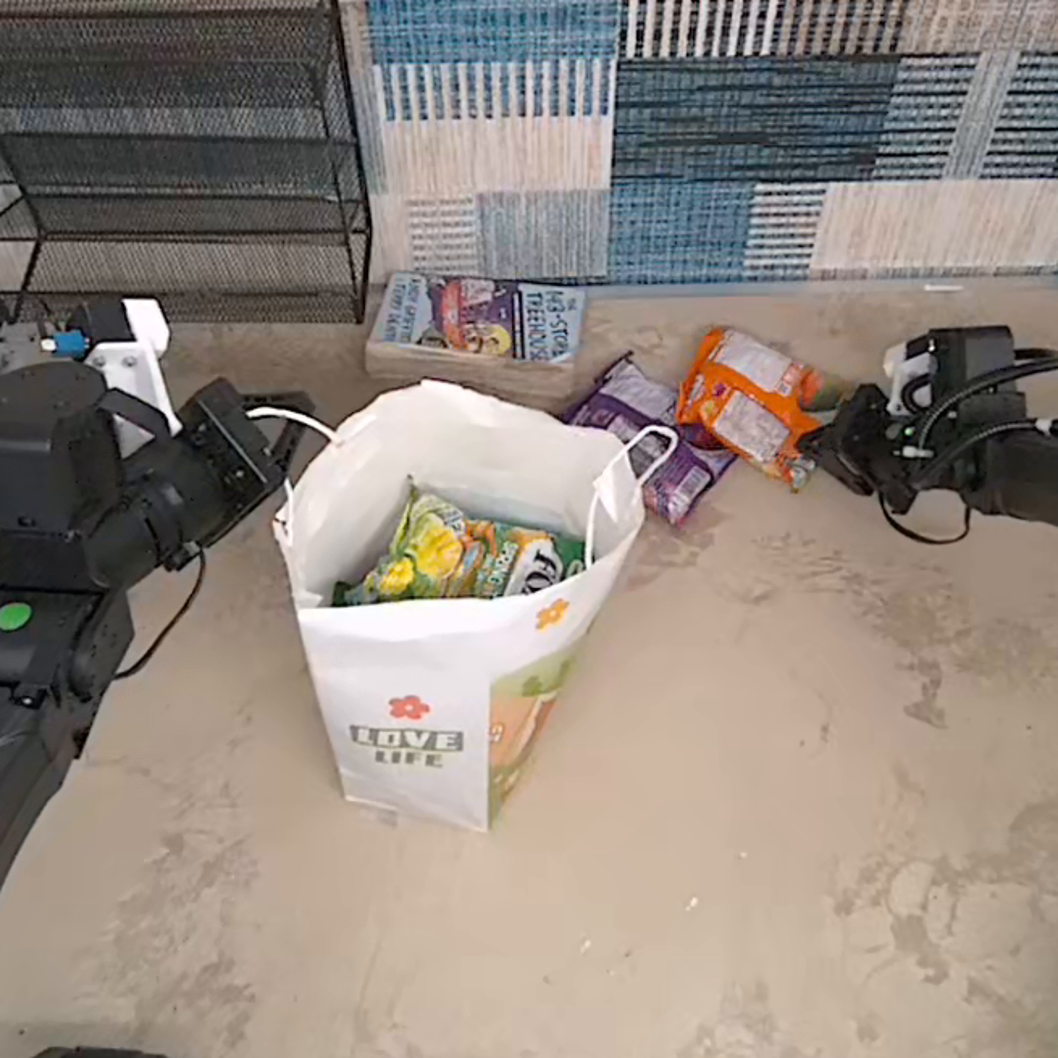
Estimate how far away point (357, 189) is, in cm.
113.6
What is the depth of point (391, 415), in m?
0.801
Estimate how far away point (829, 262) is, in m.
1.277
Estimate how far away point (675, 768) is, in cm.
93.7
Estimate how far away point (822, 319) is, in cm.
122.8
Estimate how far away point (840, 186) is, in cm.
120.9
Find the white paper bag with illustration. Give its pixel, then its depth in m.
(459, 559), 0.847 m
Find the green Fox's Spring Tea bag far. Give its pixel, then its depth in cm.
(433, 549), 84.3 cm
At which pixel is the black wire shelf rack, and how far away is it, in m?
(62, 89), 1.072 m
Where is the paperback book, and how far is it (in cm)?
(495, 319), 119.6 cm
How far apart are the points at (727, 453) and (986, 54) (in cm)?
42.7
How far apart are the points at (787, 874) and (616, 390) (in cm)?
44.8
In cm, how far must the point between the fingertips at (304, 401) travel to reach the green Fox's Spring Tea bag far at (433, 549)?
15.0
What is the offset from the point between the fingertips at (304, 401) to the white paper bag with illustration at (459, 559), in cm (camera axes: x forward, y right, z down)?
8.6, 9.2, 10.9
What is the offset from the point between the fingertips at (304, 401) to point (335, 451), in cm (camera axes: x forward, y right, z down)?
2.6, 1.5, 3.2
